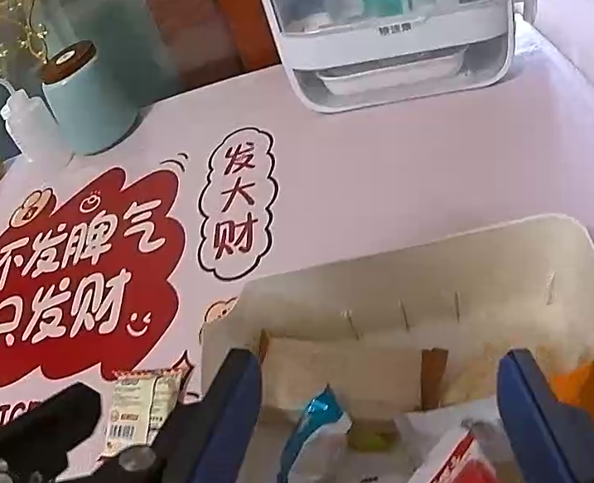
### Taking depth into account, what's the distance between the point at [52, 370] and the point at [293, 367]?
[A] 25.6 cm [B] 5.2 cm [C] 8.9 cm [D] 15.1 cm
A

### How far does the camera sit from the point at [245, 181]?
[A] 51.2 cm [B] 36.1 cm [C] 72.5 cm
A

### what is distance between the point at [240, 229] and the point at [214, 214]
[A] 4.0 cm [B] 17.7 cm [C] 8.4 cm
A

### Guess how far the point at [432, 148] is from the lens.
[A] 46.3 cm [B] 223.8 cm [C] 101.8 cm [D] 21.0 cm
A

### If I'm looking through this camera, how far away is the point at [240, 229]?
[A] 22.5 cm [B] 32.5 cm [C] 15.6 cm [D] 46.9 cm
D

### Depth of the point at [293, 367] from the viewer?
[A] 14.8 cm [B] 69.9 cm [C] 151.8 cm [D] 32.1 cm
D

